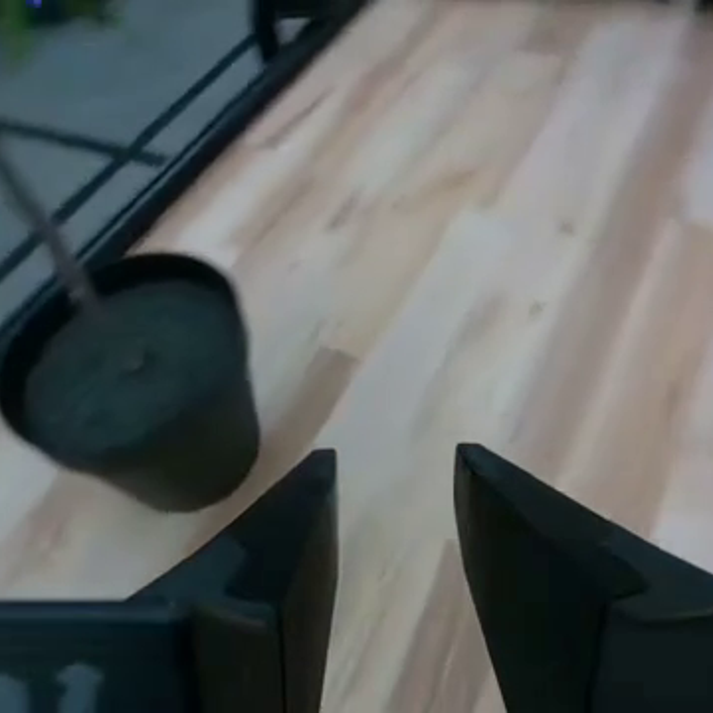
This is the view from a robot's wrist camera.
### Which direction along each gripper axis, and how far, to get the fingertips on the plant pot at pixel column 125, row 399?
left: 10.8cm, down: 6.3cm and forward: 17.9cm

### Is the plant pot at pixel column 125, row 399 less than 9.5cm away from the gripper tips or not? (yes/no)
no

